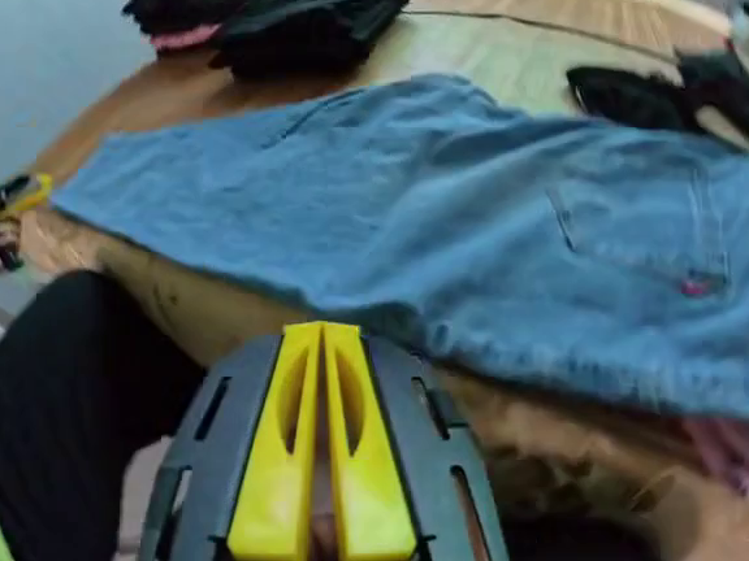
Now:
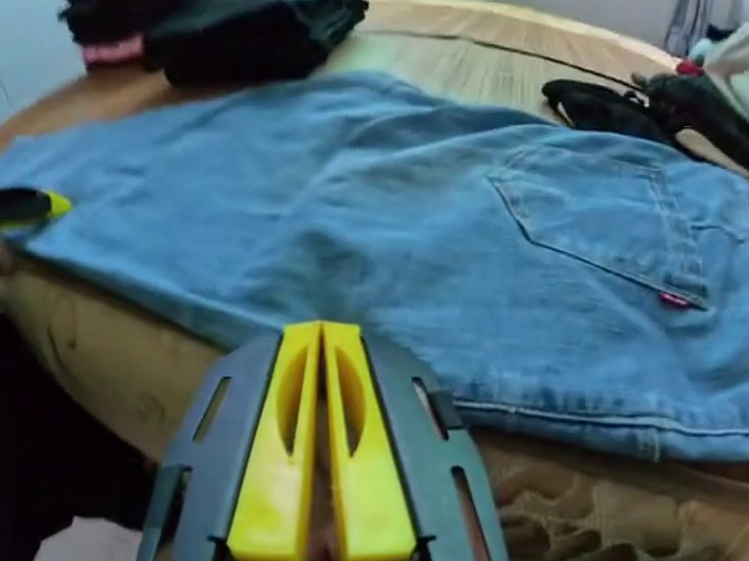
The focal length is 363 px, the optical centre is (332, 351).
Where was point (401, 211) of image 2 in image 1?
[493, 210]
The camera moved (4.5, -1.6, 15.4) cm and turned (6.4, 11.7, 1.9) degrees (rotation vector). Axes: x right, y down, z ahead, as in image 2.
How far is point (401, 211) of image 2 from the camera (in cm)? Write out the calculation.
Match in image 1: (493, 210)
Lens distortion: too large to triangulate
Depth ≈ 23.6 cm
